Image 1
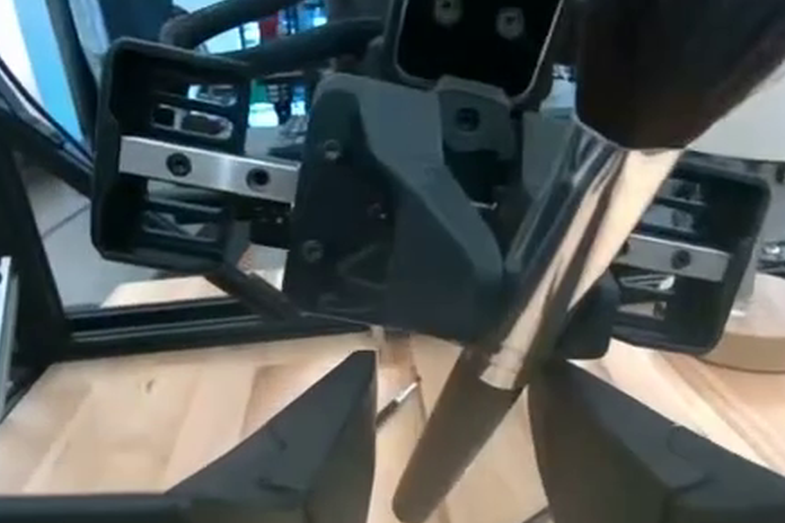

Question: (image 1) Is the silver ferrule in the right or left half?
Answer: right

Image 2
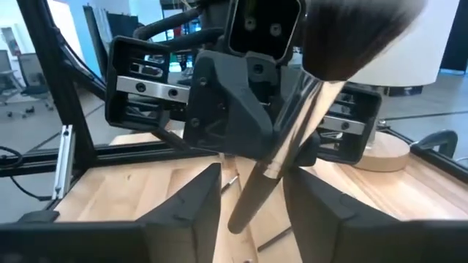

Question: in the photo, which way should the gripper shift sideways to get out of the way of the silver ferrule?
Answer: left

